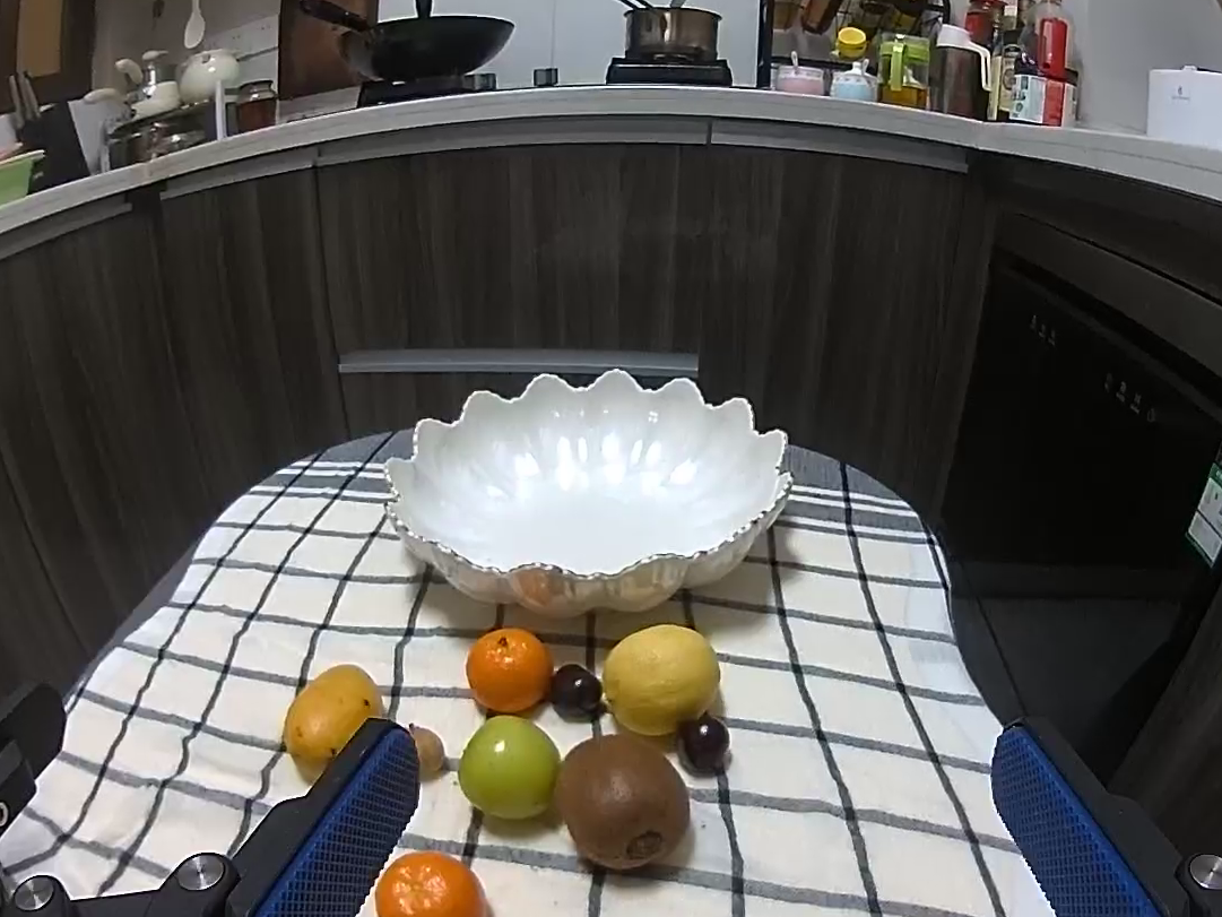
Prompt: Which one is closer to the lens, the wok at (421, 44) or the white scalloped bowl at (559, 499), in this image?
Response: the white scalloped bowl

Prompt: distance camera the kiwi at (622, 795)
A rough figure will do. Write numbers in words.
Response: eleven inches

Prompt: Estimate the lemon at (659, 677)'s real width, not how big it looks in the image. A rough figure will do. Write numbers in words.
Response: two inches

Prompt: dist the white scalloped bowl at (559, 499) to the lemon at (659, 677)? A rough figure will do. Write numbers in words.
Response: ten inches

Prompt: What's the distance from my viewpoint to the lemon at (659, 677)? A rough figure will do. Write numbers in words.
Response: thirteen inches

